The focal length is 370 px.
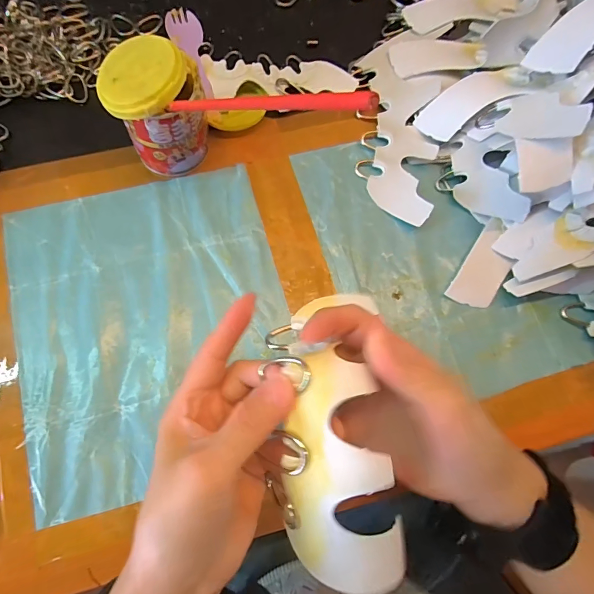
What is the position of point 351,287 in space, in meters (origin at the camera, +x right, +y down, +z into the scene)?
(0.042, -0.007, 0.314)

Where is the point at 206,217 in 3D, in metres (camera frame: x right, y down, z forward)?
(-0.080, -0.067, 0.316)

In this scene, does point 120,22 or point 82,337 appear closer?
point 82,337

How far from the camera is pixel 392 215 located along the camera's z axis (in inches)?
13.17

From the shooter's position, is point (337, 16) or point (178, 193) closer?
point (178, 193)

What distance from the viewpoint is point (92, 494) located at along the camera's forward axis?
0.248 m

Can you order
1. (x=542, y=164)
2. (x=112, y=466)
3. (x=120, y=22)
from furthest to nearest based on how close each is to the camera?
1. (x=120, y=22)
2. (x=542, y=164)
3. (x=112, y=466)

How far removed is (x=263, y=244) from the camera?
31.6 cm

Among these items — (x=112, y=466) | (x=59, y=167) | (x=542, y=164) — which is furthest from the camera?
(x=59, y=167)

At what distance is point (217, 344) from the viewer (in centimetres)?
20.2

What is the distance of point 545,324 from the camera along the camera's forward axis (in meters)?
0.323

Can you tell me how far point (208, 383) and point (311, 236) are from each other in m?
0.170

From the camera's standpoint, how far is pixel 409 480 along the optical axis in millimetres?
219

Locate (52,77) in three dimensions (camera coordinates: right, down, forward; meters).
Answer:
(-0.225, -0.199, 0.326)

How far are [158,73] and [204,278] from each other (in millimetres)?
148

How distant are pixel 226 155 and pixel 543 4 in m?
0.265

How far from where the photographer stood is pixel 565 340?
0.323 meters

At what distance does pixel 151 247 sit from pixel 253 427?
0.641 ft

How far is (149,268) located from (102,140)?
0.484ft

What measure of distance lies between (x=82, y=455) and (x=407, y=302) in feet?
0.905

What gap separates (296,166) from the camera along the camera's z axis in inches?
13.34

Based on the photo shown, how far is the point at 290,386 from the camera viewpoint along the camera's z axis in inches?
7.19
